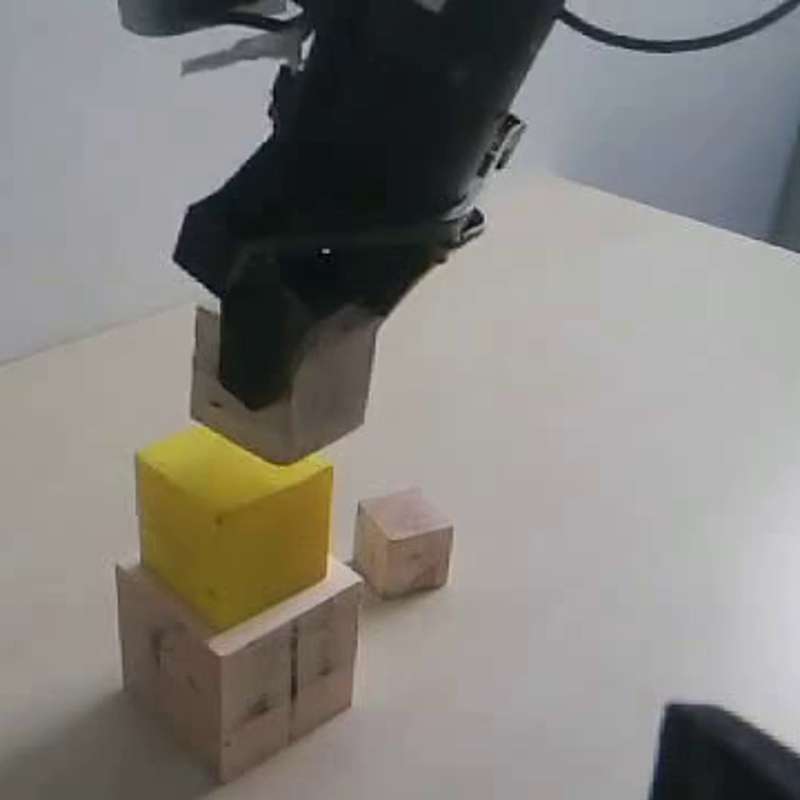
If this image were mirrored top-to-bottom, would the small wood cube at pixel <401, 534> then be to the left or right of the yellow cube at pixel <236, 523>?
right
Making a two-panel strip of the yellow cube at pixel <236, 523> and the small wood cube at pixel <401, 534> arranged as they are in the photo, which panel goes on the right, the small wood cube at pixel <401, 534> or the yellow cube at pixel <236, 523>?
the small wood cube
